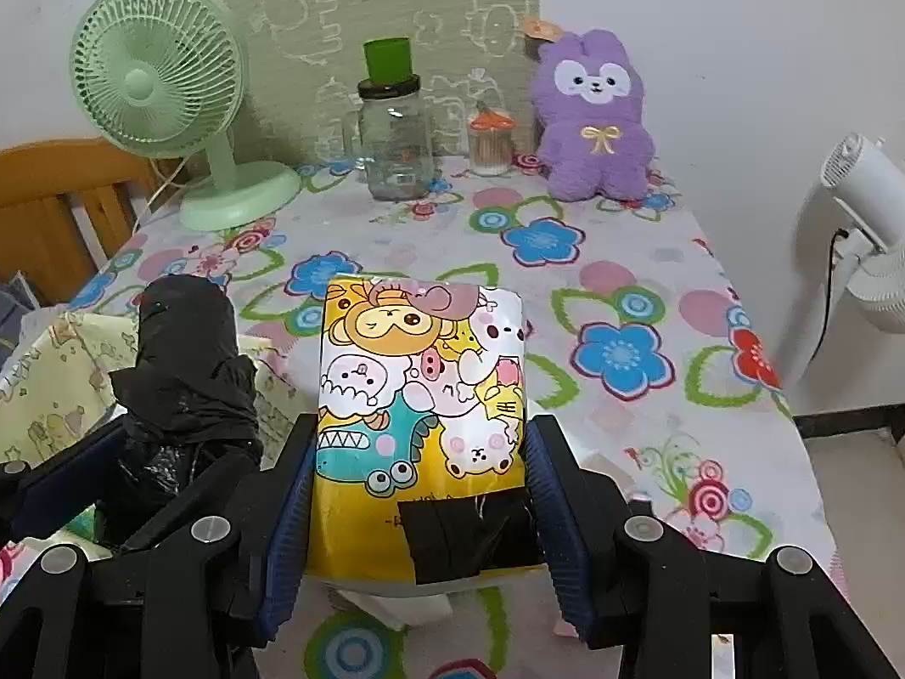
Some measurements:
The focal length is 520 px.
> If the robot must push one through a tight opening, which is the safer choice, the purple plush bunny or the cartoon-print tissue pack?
the cartoon-print tissue pack
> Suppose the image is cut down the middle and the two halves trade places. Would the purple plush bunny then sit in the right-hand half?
no
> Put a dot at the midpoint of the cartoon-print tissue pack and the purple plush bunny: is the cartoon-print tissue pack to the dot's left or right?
left
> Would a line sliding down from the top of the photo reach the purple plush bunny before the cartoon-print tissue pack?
yes
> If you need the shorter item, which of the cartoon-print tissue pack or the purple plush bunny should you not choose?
the purple plush bunny
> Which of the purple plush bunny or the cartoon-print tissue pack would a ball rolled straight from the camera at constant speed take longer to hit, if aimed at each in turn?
the purple plush bunny
